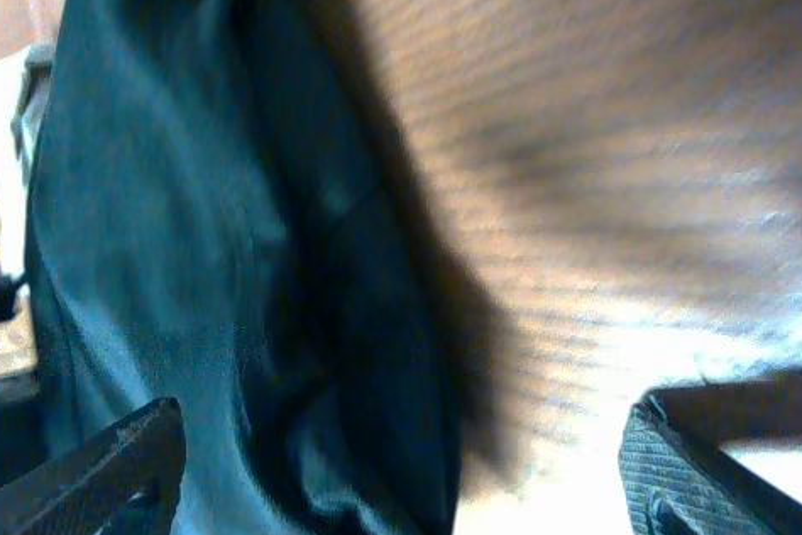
For a straight-on approach to the black garment near (x=227, y=298), shift the end effector 4 cm left and 1 cm up.
Along where the gripper points, the separation between its tips and the black garment near (x=227, y=298) is 4 cm.
